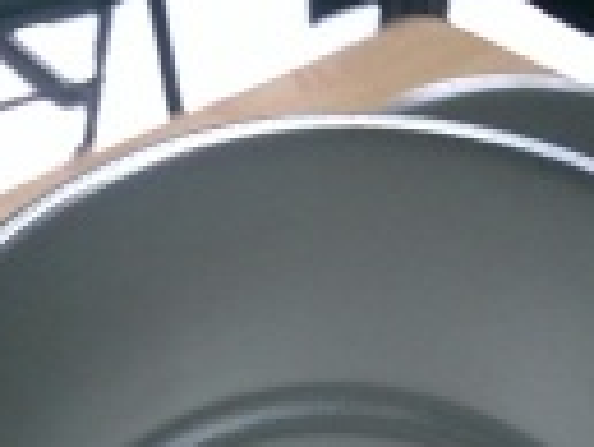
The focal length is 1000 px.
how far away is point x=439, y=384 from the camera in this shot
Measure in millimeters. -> 100 mm
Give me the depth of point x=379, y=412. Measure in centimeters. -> 10.1 cm
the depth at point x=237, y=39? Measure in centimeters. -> 180.2 cm
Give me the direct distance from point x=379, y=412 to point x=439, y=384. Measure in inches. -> 0.3 in
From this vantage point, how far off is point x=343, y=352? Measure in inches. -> 3.9 in
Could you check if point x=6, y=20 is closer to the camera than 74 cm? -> no
